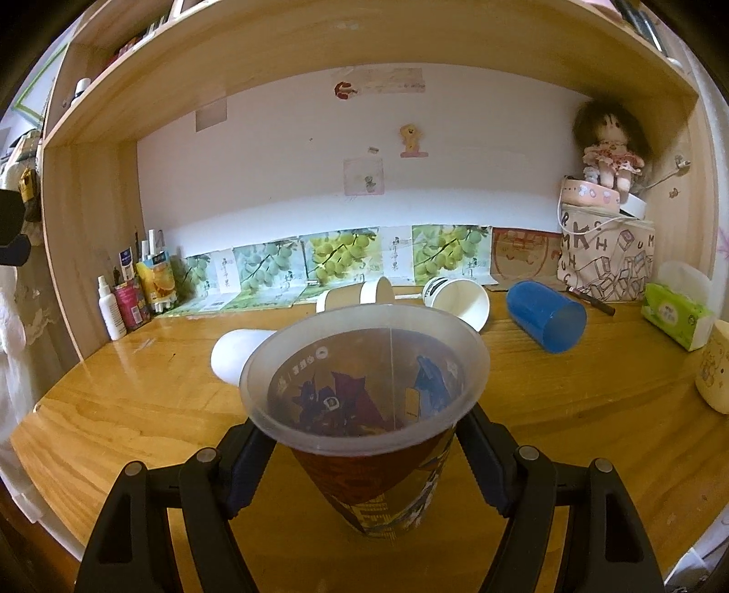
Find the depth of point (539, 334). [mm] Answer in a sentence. From the lens, point (539, 334) is about 266 millimeters away.
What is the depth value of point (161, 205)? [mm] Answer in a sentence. From the lens, point (161, 205) is about 485 millimeters away.
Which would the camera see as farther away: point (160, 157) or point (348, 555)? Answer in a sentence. Between point (348, 555) and point (160, 157), the one that lies farther from the camera is point (160, 157).
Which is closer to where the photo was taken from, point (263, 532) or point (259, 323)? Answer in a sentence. Of point (263, 532) and point (259, 323), the shallower in depth is point (263, 532).
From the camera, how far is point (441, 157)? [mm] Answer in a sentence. In camera coordinates, point (441, 157) has a depth of 430 millimeters.
